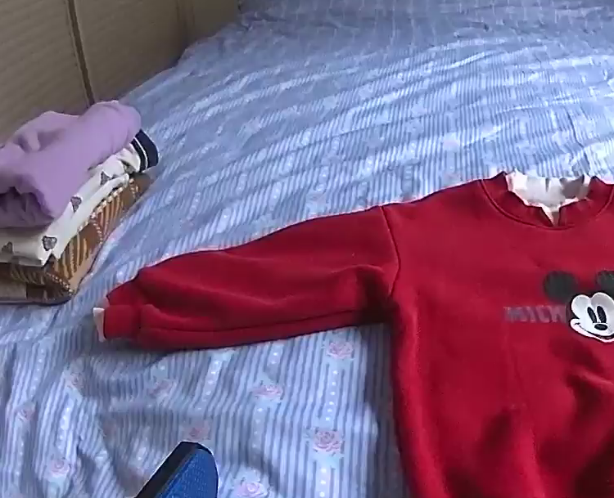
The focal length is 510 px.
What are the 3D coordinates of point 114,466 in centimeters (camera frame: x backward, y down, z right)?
(-37.9, 17.5, -17.3)

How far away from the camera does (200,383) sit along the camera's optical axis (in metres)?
0.408

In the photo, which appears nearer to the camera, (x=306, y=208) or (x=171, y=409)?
(x=171, y=409)

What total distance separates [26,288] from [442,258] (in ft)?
1.561

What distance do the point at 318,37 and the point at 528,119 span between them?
74.3cm

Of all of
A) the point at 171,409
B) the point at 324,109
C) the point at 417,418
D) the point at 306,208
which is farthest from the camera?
the point at 324,109

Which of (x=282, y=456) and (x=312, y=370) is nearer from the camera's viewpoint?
(x=282, y=456)

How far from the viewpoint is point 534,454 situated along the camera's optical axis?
31.1 cm

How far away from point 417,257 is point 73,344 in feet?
1.173

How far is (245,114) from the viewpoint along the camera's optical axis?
0.820 metres

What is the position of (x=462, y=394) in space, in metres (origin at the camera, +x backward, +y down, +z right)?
(-0.362, 0.112, 0.117)

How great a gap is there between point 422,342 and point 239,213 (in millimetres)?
280

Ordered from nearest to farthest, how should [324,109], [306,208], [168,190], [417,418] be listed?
[417,418], [306,208], [168,190], [324,109]

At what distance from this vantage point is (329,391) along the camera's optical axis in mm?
388

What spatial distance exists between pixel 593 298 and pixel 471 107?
1.391 feet

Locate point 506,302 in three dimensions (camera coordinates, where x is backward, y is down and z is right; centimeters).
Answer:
(-42.2, 4.7, 17.7)

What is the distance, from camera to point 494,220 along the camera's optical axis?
19.68 inches

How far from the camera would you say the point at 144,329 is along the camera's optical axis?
43.0cm

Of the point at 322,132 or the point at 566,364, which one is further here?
the point at 322,132

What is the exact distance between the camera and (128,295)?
1.531ft

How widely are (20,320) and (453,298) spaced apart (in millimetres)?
487

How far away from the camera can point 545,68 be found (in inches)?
35.19

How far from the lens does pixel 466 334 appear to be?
1.318 feet
